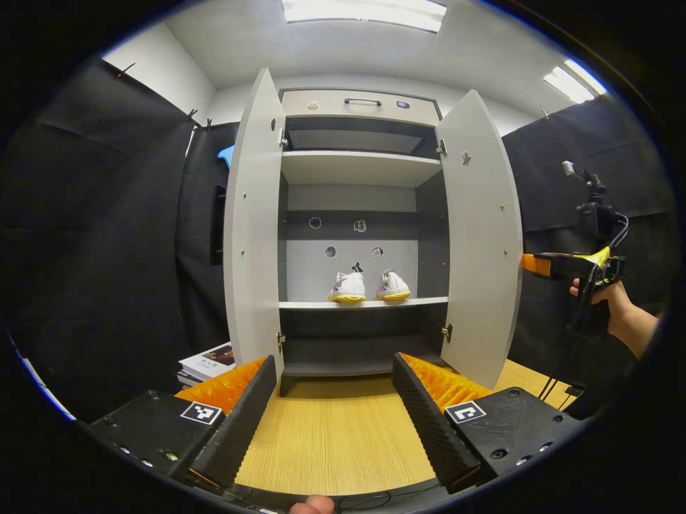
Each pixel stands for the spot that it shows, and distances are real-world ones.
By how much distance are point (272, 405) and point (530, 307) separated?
49.35 inches

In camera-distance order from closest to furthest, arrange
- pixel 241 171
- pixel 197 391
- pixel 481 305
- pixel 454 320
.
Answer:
pixel 197 391
pixel 241 171
pixel 481 305
pixel 454 320

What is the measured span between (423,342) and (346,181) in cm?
67.8

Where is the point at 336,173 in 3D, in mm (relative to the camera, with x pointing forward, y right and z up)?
(696, -21, 307)

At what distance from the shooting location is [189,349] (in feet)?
2.67

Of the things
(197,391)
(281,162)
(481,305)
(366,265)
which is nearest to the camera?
(197,391)

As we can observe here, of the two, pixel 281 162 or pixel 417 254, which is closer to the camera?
pixel 281 162

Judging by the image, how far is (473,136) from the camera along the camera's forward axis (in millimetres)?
387

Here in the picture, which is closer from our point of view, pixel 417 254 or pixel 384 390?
pixel 384 390

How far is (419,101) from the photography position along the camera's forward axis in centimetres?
55.5

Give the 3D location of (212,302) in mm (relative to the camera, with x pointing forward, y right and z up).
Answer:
(883, -582, -229)

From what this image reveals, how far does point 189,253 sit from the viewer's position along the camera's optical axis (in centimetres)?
85.1

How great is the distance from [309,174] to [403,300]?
0.52 metres

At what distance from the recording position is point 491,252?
38.7cm

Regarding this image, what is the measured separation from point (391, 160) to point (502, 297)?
484 mm

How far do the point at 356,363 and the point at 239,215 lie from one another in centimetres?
49.5

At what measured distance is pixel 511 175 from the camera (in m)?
0.31

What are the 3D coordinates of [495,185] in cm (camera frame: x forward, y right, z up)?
(35.4, 29.8, 16.0)

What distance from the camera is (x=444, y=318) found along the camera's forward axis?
568mm

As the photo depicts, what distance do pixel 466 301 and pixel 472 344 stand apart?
0.378 ft

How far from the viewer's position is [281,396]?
512 millimetres

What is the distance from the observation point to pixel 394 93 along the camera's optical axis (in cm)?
55.2

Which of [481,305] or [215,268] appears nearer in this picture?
[481,305]
